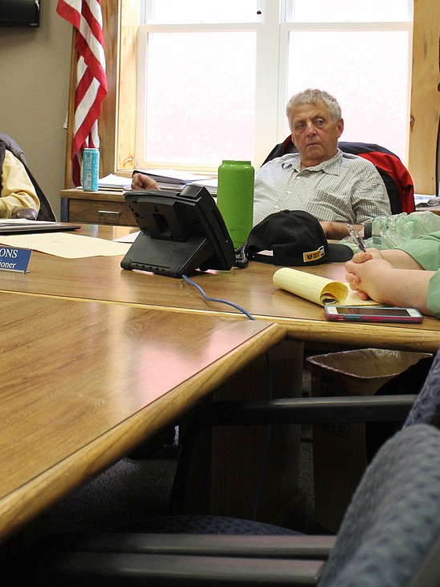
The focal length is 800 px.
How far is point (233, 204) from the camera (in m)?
1.900
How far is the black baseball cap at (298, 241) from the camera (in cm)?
187.3
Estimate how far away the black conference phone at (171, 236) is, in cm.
167.5
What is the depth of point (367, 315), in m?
1.320
